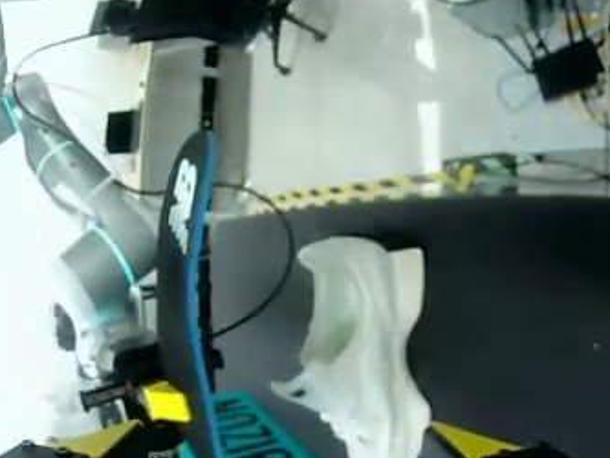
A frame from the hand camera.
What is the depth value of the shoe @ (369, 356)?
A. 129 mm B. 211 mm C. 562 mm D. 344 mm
D
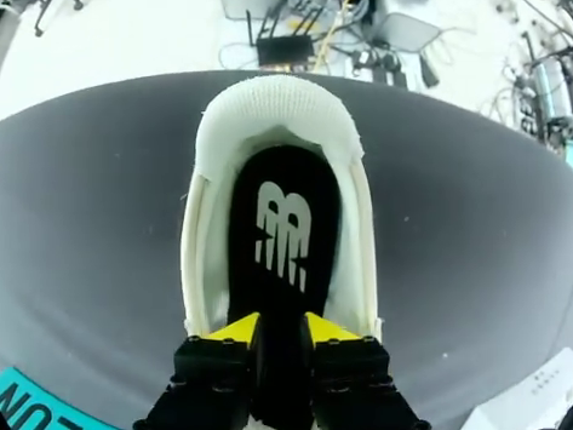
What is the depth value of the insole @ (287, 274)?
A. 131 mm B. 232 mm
A
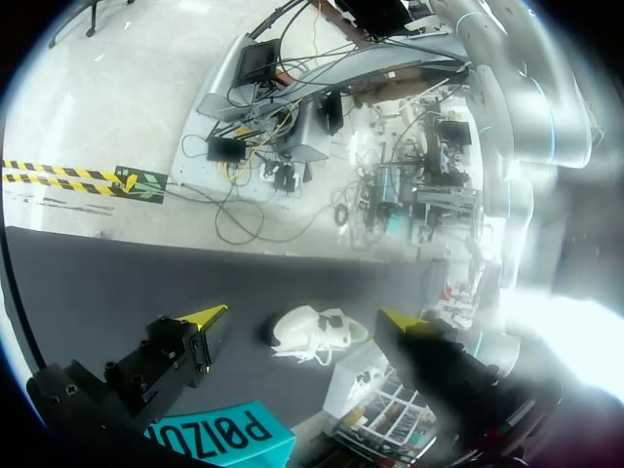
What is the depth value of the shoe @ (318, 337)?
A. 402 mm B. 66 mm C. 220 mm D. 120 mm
A
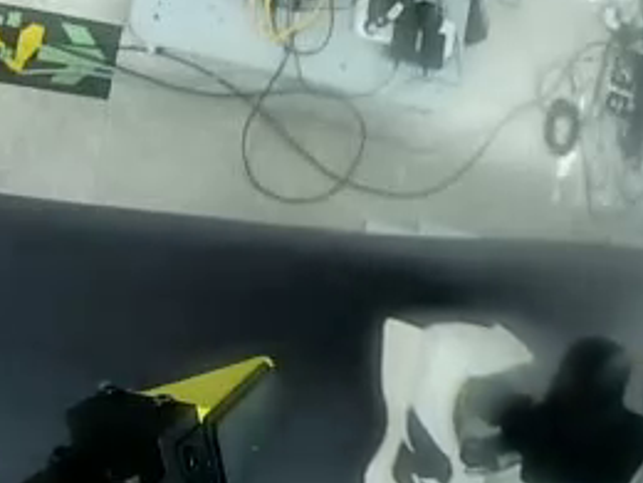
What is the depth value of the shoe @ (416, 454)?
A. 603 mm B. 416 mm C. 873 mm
B
